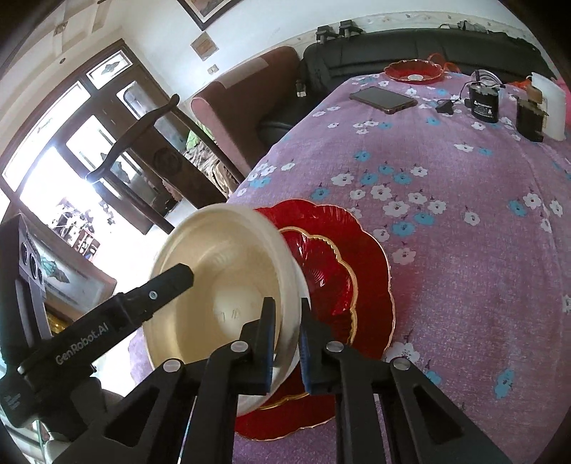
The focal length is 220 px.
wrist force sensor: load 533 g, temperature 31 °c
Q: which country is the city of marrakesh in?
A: morocco
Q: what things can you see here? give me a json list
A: ["cream bowl", "red scalloped plates", "flowered tablecloth", "dark flat device", "small red dish", "sofa", "wooden chair", "black gripper"]
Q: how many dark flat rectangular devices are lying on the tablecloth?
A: there's just one.
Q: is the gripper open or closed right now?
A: it's closed on the rim of a bowl.
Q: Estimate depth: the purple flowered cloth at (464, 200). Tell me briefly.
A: Close to 16.6 centimeters.
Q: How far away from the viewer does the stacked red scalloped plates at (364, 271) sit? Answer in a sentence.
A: It's roughly 14.7 centimeters from the lens.
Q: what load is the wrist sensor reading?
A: 533 g
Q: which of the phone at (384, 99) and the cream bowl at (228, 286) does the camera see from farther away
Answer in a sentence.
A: My answer is the phone.
